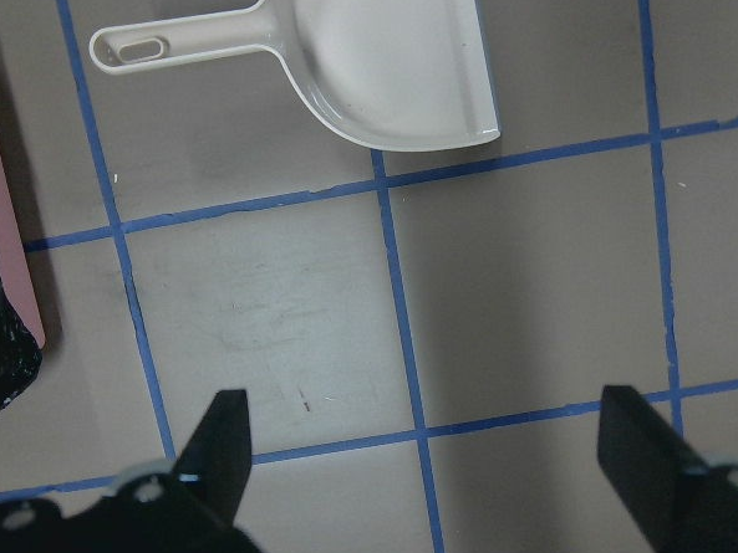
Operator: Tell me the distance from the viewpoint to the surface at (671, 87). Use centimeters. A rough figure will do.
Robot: 49 centimeters
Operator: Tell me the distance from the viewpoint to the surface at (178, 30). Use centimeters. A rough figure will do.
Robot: 45 centimeters
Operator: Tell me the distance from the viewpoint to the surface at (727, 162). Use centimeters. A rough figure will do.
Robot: 49 centimeters
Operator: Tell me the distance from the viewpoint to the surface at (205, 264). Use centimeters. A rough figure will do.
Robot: 53 centimeters
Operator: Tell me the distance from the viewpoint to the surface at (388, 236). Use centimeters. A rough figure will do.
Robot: 52 centimeters
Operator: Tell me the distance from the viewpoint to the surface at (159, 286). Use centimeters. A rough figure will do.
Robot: 53 centimeters
